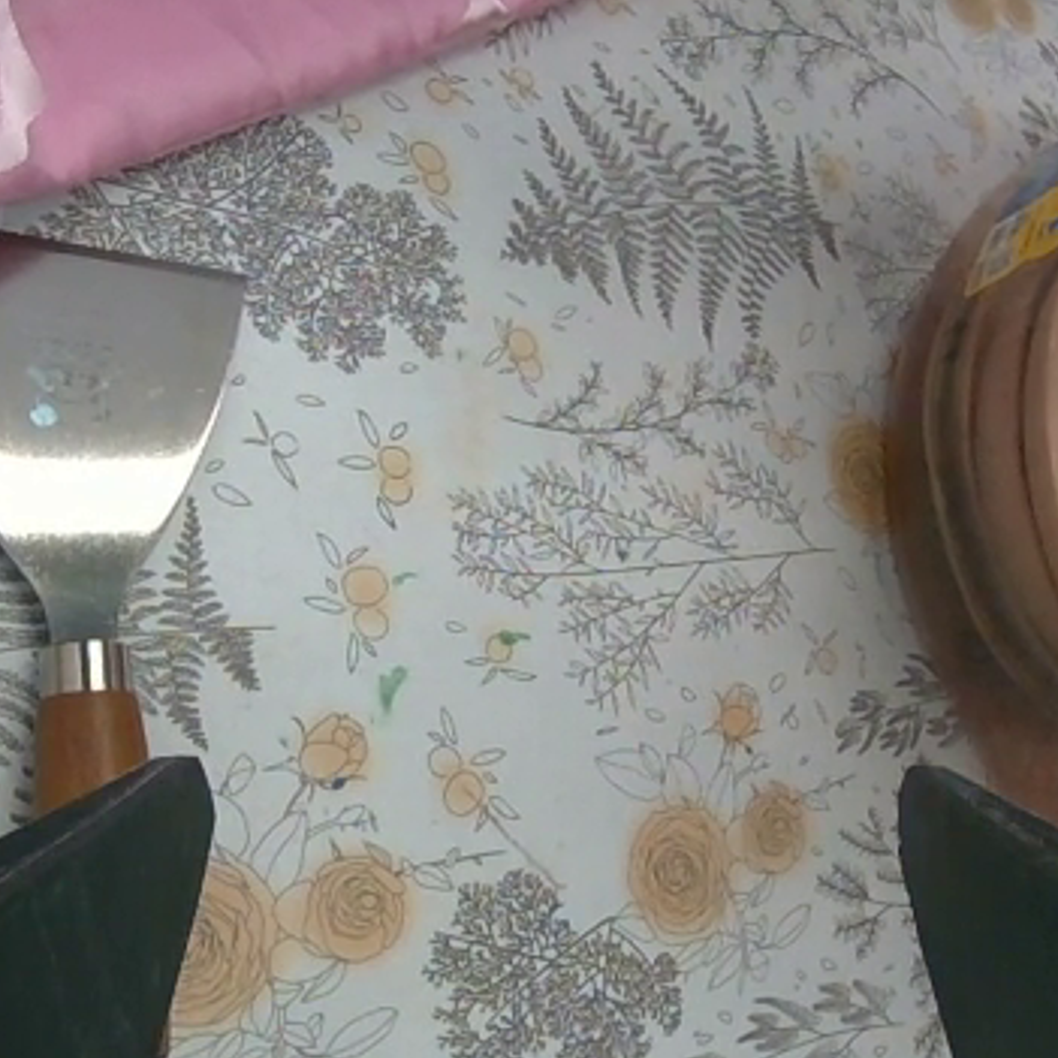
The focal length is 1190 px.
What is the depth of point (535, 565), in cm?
34.3
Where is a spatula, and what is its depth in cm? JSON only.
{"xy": [58, 369], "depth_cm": 27.0}
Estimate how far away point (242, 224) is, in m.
0.31
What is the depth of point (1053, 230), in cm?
39.3
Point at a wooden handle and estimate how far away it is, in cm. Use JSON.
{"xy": [91, 743], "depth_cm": 24.6}
